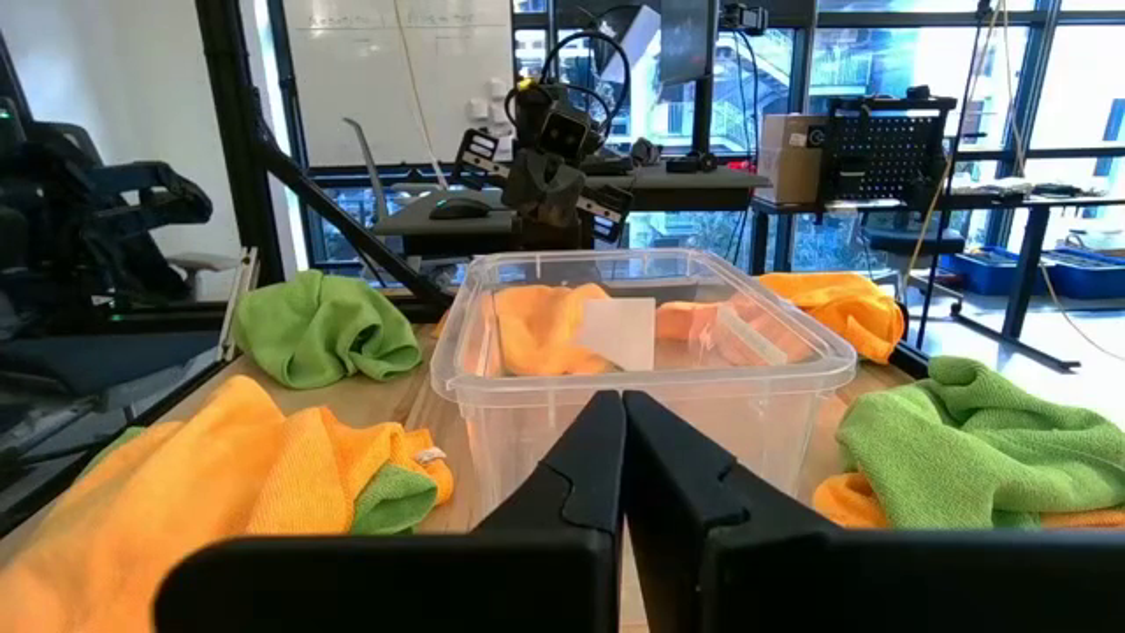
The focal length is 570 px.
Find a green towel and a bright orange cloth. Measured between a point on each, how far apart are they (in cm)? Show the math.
Green towel: at (322, 331), depth ≈ 58.6 cm
Bright orange cloth: at (846, 500), depth ≈ 34.0 cm
Gap across the image ≈ 43.3 cm
Depth gap = 58.6 − 34.0 = 24.6 cm
Total distance = √(gap across the image² + depth gap²) = √(43.3² + 24.6²) = 49.8 cm
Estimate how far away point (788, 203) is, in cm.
242.3
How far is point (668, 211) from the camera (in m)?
1.15
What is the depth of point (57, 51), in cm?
231.8
